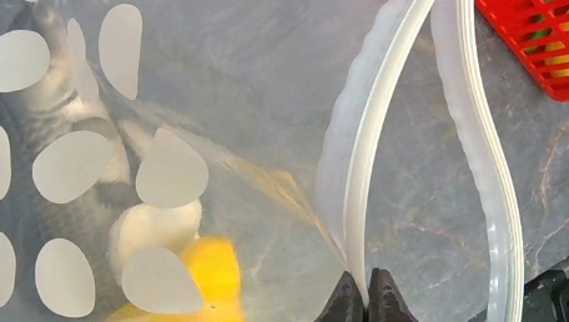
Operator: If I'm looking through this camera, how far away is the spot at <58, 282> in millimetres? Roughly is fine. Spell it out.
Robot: two hundred seventy-four millimetres
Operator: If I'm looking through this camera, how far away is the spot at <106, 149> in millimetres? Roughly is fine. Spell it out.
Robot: two hundred seventy-eight millimetres
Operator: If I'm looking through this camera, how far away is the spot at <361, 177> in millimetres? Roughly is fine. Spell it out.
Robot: one hundred twenty-eight millimetres
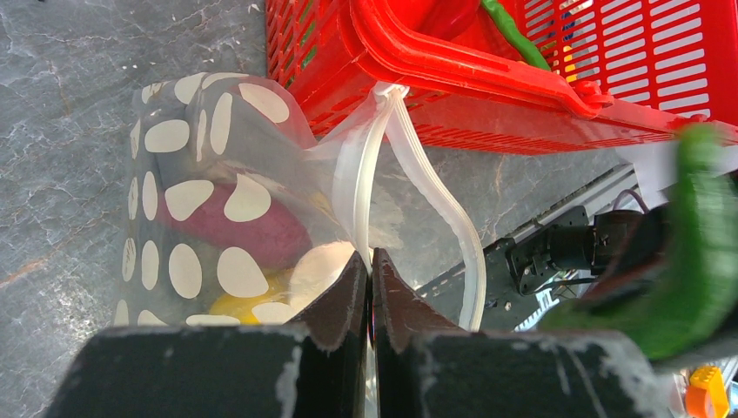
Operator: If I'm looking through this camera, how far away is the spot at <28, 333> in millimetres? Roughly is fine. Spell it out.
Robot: two hundred fifty-seven millimetres
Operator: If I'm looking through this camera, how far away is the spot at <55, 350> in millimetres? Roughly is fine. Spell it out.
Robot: two hundred sixty-three millimetres
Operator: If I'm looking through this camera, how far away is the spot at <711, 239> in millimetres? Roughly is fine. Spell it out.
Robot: one hundred thirty-eight millimetres
